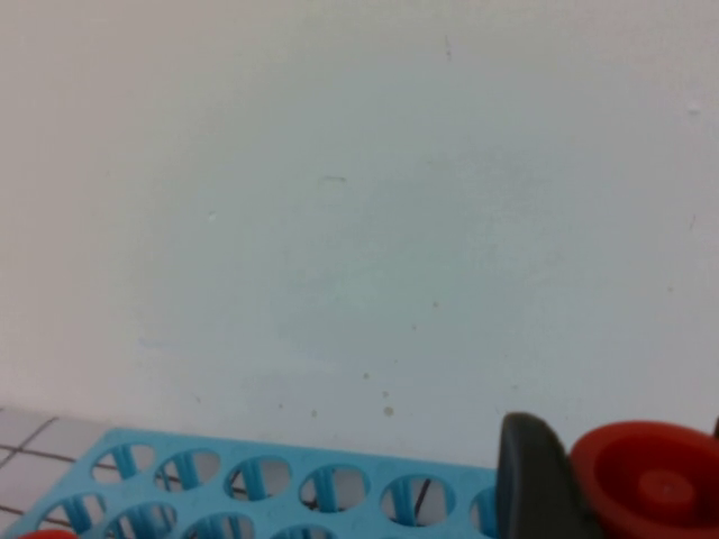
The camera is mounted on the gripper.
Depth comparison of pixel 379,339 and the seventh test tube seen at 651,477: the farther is pixel 379,339.
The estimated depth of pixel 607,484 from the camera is 4.3 in.
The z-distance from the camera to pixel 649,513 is 4.1 in.
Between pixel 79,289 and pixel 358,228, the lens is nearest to pixel 358,228.
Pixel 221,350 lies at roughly 12.5 in from the camera.
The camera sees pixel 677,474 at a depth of 4.4 in.
